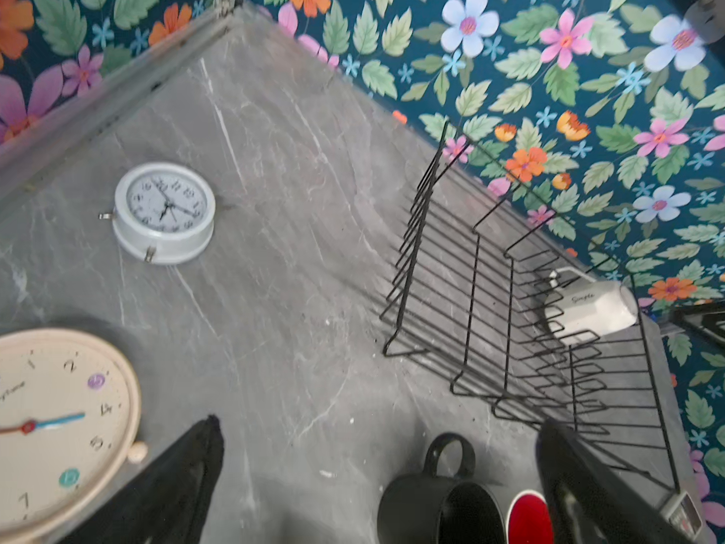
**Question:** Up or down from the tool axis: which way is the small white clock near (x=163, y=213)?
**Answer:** down

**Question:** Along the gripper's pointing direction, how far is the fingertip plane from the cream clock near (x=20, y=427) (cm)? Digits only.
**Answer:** 9.1

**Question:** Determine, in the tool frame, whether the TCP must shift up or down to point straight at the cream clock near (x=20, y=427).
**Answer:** down

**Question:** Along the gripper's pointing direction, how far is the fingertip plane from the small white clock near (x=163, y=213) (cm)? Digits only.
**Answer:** 23.8

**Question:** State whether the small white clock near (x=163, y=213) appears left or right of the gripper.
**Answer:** left

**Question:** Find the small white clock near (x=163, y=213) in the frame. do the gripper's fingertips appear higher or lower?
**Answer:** lower

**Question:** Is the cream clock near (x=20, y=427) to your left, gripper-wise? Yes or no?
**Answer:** yes

